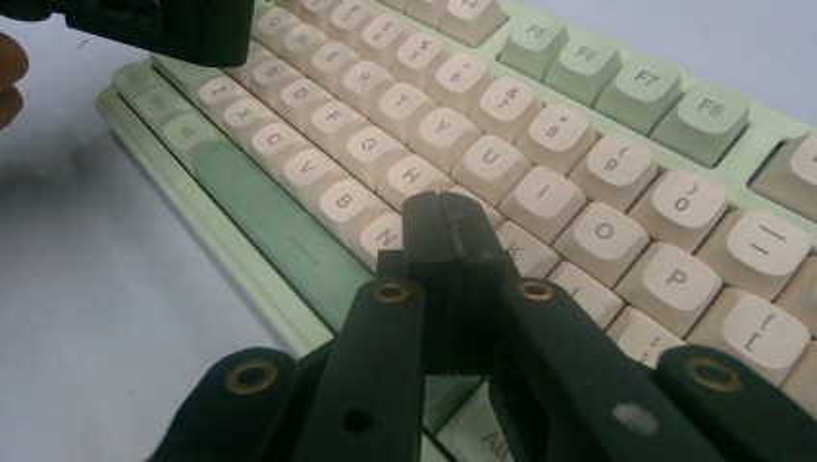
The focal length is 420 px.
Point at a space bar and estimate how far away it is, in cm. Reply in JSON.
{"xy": [324, 274], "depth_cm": 11.5}
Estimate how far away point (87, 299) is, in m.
0.155
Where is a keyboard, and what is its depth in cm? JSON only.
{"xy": [638, 178], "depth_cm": 10.9}
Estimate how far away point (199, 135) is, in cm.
14.8
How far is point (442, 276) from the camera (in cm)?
7.8
